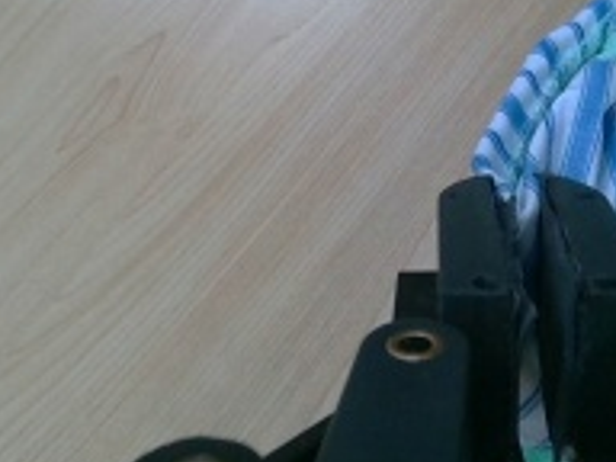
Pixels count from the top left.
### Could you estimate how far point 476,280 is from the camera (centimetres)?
7.7 centimetres

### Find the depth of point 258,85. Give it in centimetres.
26.2 centimetres

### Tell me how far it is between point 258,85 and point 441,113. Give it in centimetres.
7.3 centimetres

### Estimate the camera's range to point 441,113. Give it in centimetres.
22.5 centimetres

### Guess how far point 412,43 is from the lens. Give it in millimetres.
243 millimetres

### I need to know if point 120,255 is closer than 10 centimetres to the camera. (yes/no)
no

